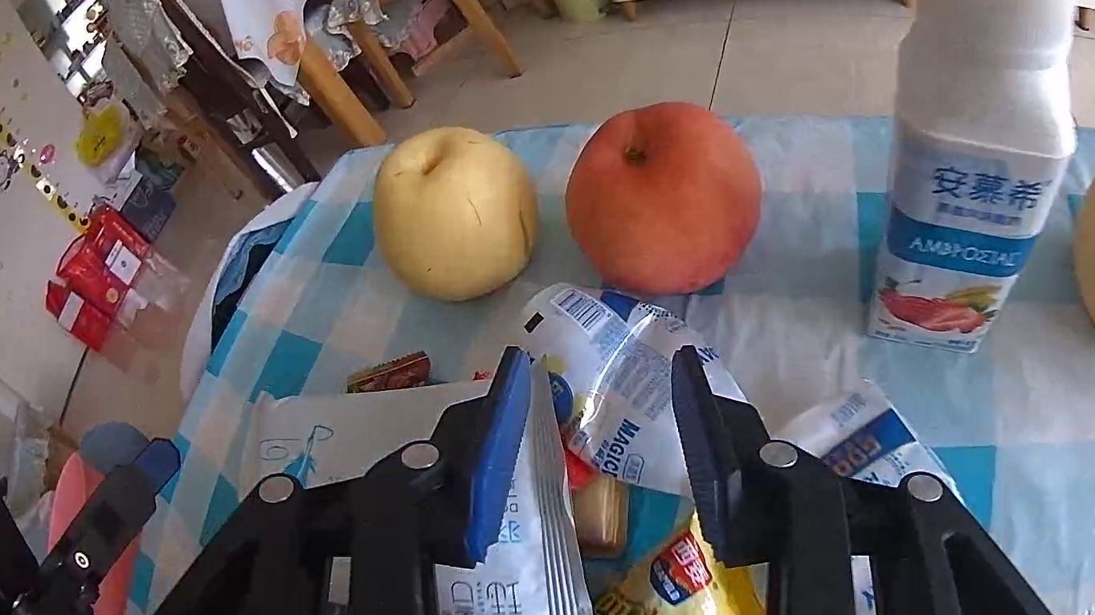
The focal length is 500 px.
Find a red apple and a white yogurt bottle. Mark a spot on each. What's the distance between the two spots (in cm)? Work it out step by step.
Red apple: pixel (663, 186), depth ≈ 16.4 cm
White yogurt bottle: pixel (985, 135), depth ≈ 8.3 cm
Difference in the image plane ≈ 6.3 cm
Depth difference = 16.4 - 8.3 = 8.1 cm
Straight-line distance = √(difference in the image plane² + depth difference²) = √(6.3² + 8.1²) = 10.3 cm
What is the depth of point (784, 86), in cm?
94.2
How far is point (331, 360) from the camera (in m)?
0.248
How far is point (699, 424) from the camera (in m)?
0.086
